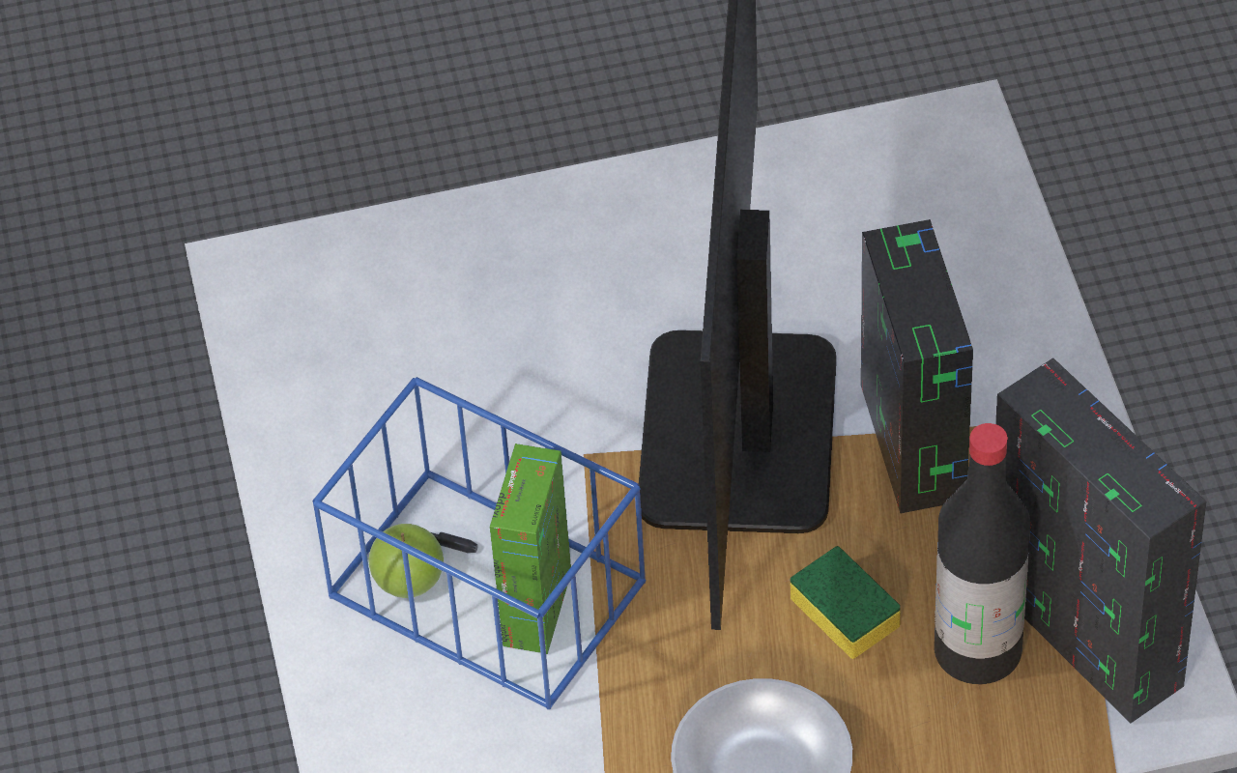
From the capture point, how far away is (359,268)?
384.7cm

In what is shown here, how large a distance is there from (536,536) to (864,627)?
0.308 metres

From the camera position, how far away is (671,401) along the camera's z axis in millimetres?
3722

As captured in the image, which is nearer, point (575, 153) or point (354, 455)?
point (354, 455)

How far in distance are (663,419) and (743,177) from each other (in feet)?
0.855

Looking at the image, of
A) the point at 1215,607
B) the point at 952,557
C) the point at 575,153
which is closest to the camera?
the point at 952,557

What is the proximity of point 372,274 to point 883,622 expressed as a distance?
0.625 m

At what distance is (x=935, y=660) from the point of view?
3.551m

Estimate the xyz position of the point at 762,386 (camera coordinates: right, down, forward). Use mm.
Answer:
(126, 0, 3606)

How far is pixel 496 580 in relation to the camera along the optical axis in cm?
349.7

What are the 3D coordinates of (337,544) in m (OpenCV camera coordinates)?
(-0.249, 0.140, 3.654)

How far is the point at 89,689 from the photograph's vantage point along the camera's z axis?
4.377 metres

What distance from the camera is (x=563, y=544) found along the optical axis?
356.4 cm

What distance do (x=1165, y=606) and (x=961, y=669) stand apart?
0.699ft

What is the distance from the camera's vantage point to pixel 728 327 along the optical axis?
339.4 centimetres

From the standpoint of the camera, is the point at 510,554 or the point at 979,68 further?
the point at 979,68

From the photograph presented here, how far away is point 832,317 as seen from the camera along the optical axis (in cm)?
378.8
